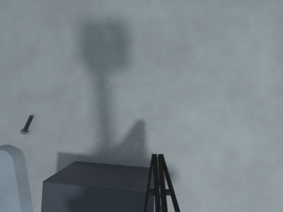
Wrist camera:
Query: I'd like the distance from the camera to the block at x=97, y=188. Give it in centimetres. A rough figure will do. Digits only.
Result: 14
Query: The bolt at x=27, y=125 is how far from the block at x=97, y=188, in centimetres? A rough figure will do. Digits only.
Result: 14
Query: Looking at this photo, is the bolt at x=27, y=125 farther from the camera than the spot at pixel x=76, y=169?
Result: Yes.
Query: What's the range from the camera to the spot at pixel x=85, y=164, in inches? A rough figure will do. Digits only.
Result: 8
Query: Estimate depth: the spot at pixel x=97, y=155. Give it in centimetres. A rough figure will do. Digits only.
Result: 20
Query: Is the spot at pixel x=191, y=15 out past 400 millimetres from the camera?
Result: No.
